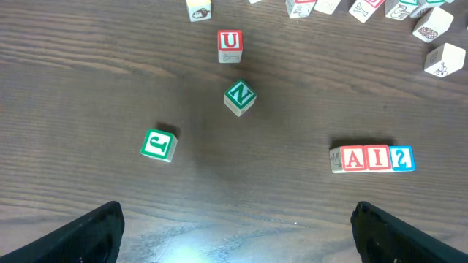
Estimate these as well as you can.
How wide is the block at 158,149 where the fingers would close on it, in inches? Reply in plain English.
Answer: The span of the block at 158,149 from edge to edge is 1.4 in.
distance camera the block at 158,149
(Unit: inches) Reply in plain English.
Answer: Along the camera's viewing axis, the block at 158,149 is 10.4 in out.
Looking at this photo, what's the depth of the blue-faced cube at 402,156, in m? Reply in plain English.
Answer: The depth of the blue-faced cube at 402,156 is 0.281 m.
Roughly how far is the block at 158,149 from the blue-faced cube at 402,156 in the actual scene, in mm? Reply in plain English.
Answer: From the block at 158,149 to the blue-faced cube at 402,156 it is 286 mm.
